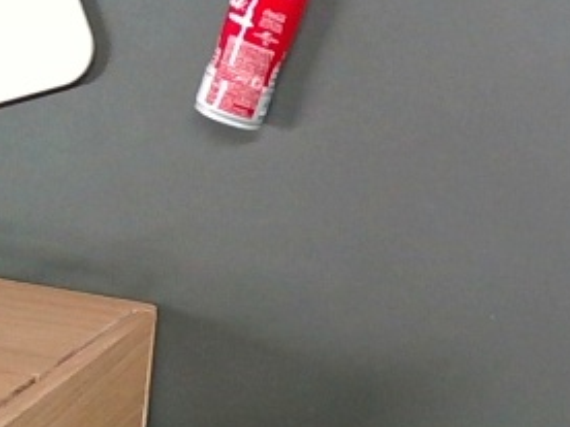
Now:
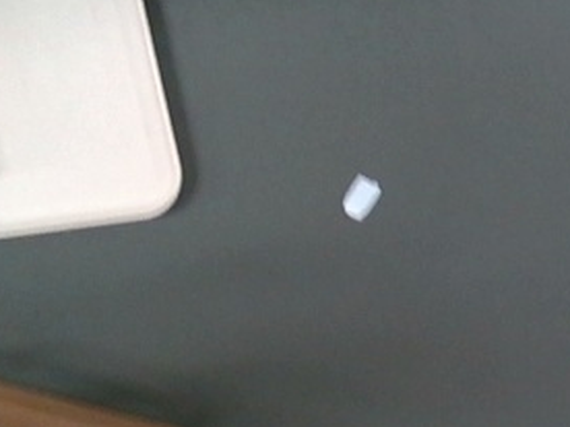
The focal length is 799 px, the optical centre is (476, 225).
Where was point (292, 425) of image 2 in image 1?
[228, 280]
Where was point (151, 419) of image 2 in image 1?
[96, 289]
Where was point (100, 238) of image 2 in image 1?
[26, 113]
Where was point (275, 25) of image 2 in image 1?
out of view
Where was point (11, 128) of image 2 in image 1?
out of view
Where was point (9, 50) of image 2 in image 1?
out of view
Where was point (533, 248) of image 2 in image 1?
[430, 74]
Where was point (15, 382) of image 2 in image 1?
out of view
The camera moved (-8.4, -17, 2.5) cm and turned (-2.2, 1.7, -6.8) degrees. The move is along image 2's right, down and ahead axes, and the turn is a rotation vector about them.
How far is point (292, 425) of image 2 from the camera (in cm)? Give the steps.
In image 1: (228, 280)
Lens distortion: small
Corrected for the turn = (228, 280) rotated by (2.2, -1.7, 6.8) degrees = (199, 218)
Parallax in y = 218 − 425 = -207 px
Pixels from centre = 218 − 225 = -7 px
Depth = (focal length × move down − pixels from centre × move ahead) ÷ parallax = (799 × (-17) − (-7) × 2.5) ÷ (-207) = (-13583 − (-17.5)) ÷ (-207) = -13565.5 ÷ (-207) = 65.5 cm
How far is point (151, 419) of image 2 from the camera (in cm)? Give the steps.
In image 1: (96, 289)
Lens distortion: small
Corrected for the turn = (96, 289) rotated by (2.2, -1.7, 6.8) degrees = (64, 212)
Parallax in y = 212 − 419 = -207 px
Pixels from centre = 212 − 225 = -13 px
Depth = (focal length × move down − pixels from centre × move ahead) ÷ parallax = (799 × (-17) − (-13) × 2.5) ÷ (-207) = (-13583 − (-32.5)) ÷ (-207) = -13550.5 ÷ (-207) = 65.5 cm
